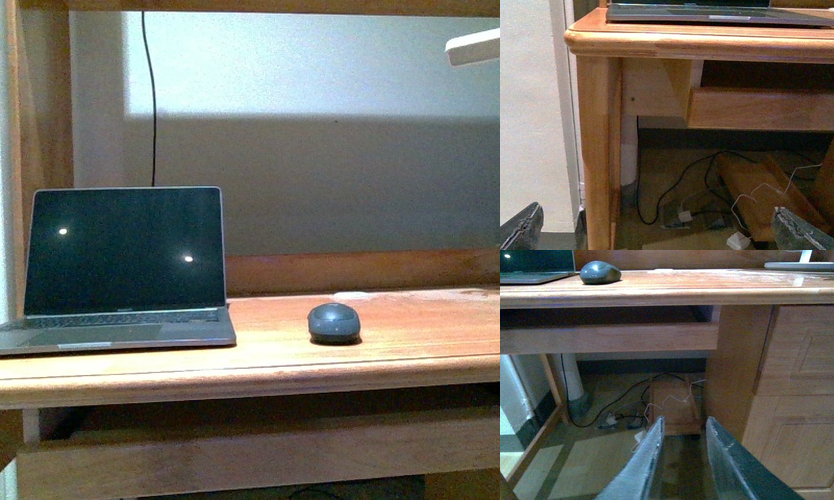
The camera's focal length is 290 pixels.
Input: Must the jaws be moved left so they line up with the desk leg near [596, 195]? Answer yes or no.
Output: Yes
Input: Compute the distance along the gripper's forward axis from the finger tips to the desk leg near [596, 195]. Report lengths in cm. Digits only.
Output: 27.3
